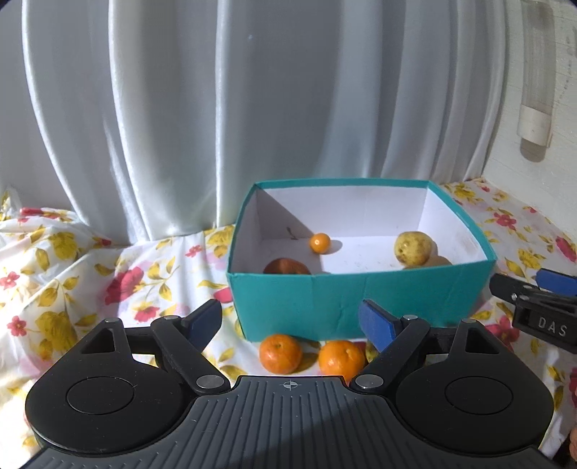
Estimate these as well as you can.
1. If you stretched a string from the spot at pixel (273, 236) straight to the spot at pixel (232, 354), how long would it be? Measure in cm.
approx. 22.4 cm
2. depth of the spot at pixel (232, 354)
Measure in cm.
approx. 27.9 cm
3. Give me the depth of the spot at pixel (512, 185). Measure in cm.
approx. 54.4 cm
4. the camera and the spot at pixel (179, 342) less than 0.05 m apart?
no
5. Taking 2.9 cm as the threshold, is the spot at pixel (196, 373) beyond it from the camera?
yes
